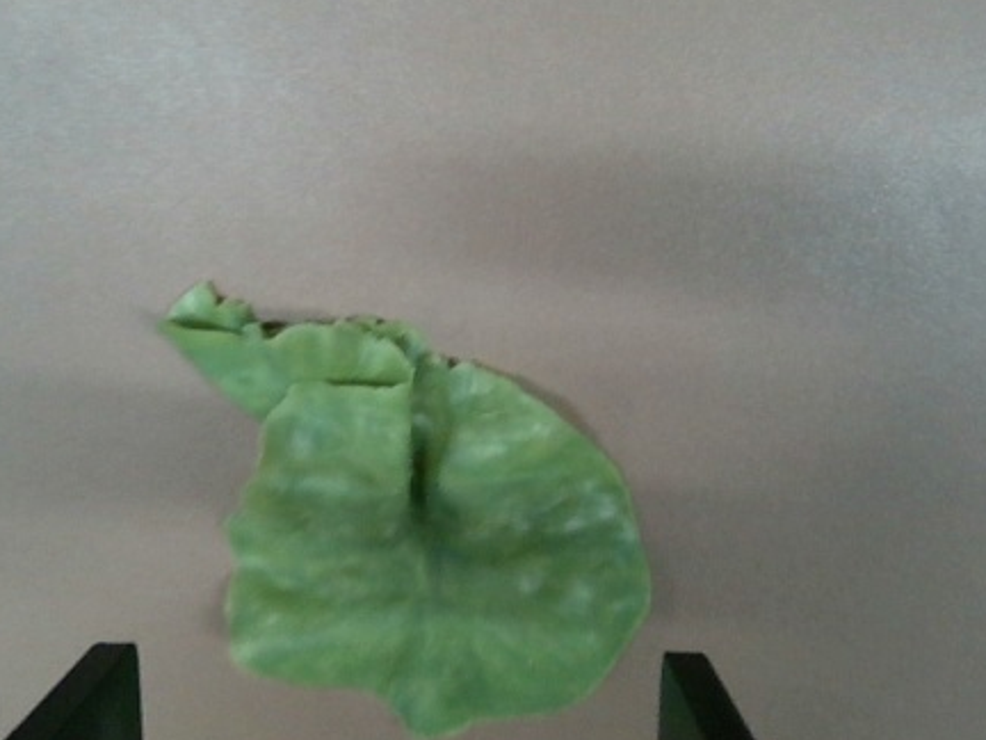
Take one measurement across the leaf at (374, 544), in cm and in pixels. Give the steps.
True size: about 9.5 cm
Edge pixels: (322, 686), (444, 356)
Size in pixels = sqrt((444 - 322)^2 + (686 - 356)^2) = 352 px
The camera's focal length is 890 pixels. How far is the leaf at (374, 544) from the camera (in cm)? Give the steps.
Depth = focal length * true size / size in pixels = 890 * 9.5 / 352 = 24.0 cm
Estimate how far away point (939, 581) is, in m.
0.244
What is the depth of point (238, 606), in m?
0.239
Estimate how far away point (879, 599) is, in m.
0.246
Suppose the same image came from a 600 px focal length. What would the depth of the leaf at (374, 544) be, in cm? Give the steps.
Depth = focal length * true size / size in pixels = 600 * 9.5 / 352 = 16.2 cm
